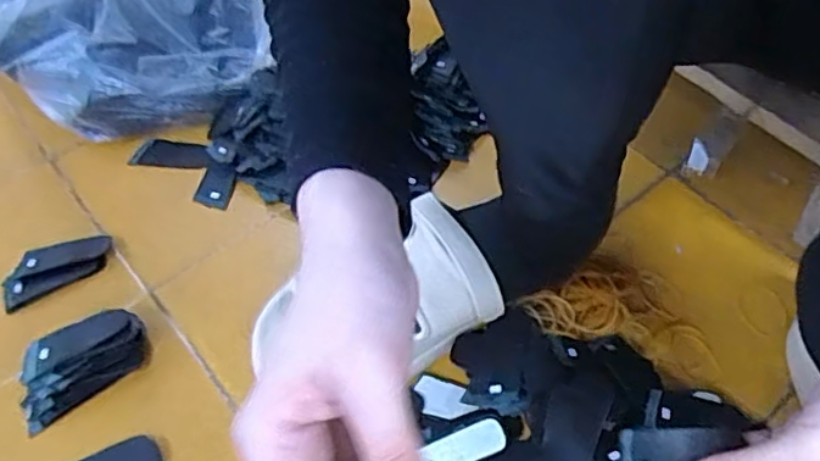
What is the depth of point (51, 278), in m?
0.568
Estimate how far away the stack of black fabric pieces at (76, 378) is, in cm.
51.5
